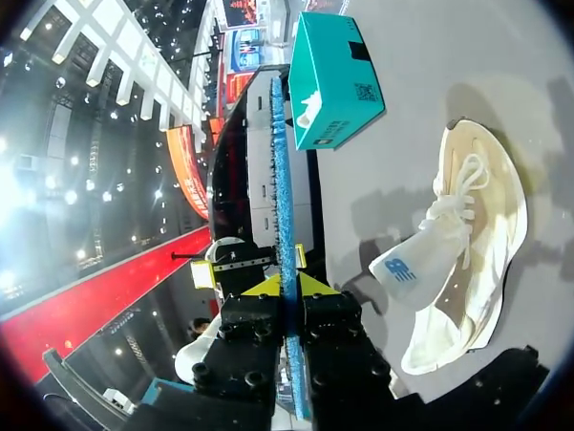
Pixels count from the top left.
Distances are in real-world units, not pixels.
How much distance lies between pixel (218, 48) and pixel (164, 94), point to point? Roughly 285 cm.
Does pixel (129, 232) appear closer to the camera than pixel (159, 160) in this picture? Write 1 for yes and 0 for no. 1
Need depth of pixel (164, 94) from the camera. Roughly 528 cm.
Please give distance of pixel (159, 160) from pixel (212, 125). Roughly 219 cm.
Compare the depth of pixel (232, 216) and pixel (218, 48). Which is farther? Pixel (218, 48).
Distance of pixel (232, 216) relative to pixel (182, 273)? Roughly 461 cm.
From this vantage point, how far off is pixel (182, 273)? Roughly 585 cm.
